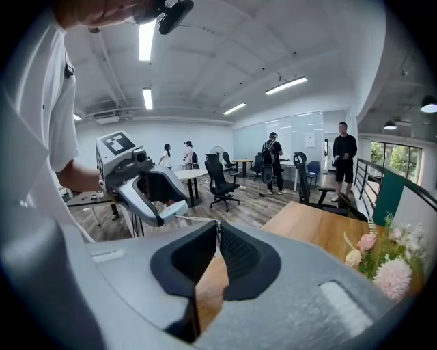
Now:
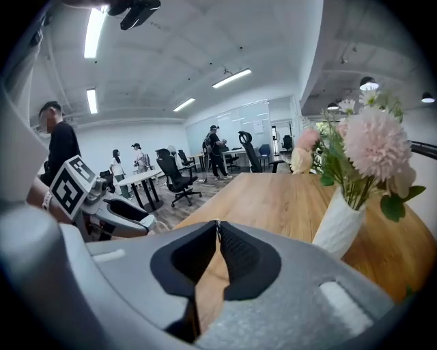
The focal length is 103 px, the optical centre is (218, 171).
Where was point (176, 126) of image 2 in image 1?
[224, 128]
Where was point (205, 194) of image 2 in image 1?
[244, 203]
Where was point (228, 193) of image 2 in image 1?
[278, 226]
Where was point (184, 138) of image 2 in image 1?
[230, 140]
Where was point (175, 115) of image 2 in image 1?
[225, 117]
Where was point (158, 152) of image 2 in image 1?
[207, 156]
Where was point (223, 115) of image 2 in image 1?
[273, 122]
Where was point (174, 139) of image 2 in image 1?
[221, 140]
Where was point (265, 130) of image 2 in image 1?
[318, 145]
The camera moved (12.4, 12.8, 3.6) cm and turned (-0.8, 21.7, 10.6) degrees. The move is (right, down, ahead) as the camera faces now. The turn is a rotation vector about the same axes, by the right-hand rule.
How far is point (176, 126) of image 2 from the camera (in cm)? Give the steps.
In image 1: (224, 128)
Lens distortion: small
Corrected for the turn = (224, 128) rotated by (0.8, -21.7, -10.6) degrees = (175, 127)
Parallax in x = 175 - 176 = -1 px, too small to triangulate
Estimated depth ~ 502.9 cm
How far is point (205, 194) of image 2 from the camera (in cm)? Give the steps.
In image 1: (244, 203)
Lens distortion: small
Corrected for the turn = (244, 203) rotated by (0.8, -21.7, -10.6) degrees = (210, 199)
Parallax in x = 210 - 205 = 5 px, too small to triangulate
Estimated depth ~ 227.7 cm
